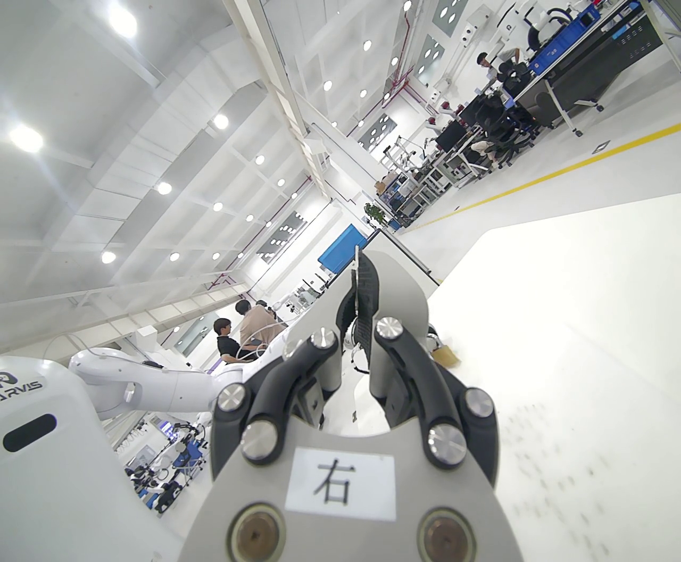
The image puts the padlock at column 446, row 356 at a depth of 45.2 cm.
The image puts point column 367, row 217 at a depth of 642.7 cm.
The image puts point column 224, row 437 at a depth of 6.3 cm.
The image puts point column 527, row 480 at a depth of 22.2 cm.
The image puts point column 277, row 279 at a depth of 642.8 cm.
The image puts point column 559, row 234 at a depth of 43.7 cm.
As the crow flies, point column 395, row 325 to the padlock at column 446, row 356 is 42.1 cm.
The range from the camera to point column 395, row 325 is 8.7 cm.
